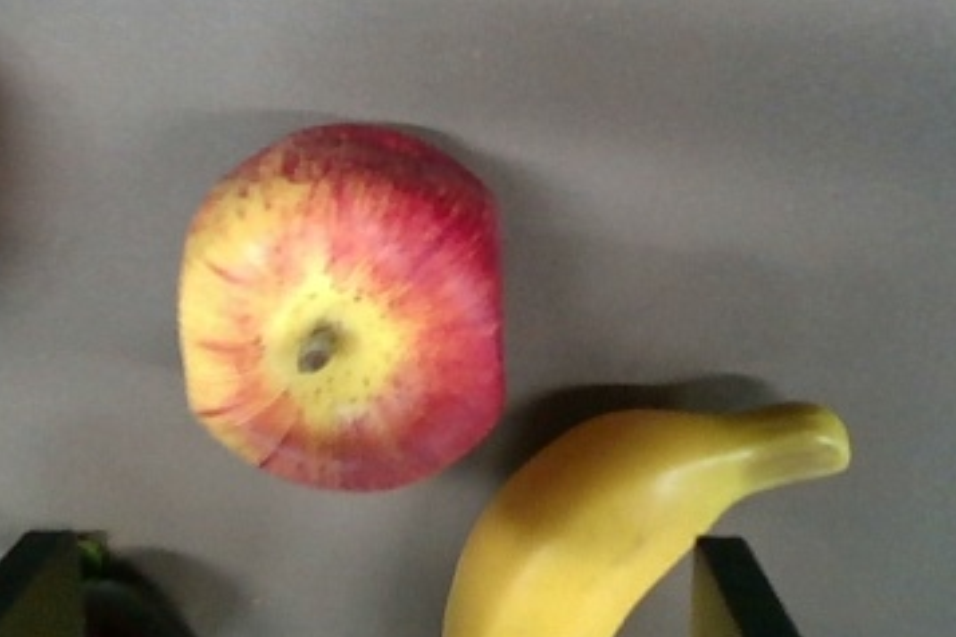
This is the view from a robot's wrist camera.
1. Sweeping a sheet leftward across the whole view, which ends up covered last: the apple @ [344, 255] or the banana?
The apple.
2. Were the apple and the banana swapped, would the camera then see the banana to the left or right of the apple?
Left.
